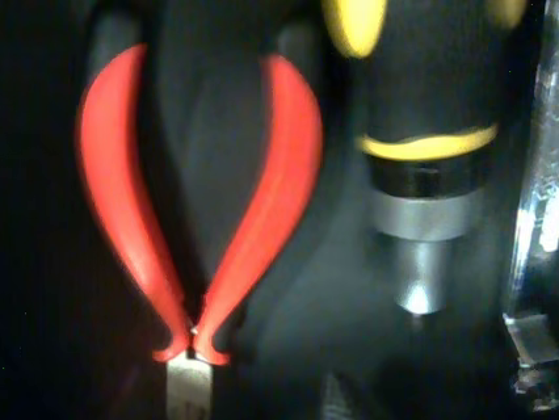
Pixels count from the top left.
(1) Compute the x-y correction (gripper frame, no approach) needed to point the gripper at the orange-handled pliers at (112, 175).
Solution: left: 24 mm and up: 46 mm
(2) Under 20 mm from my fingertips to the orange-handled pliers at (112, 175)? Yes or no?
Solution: no
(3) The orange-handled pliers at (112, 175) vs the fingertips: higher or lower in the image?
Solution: higher
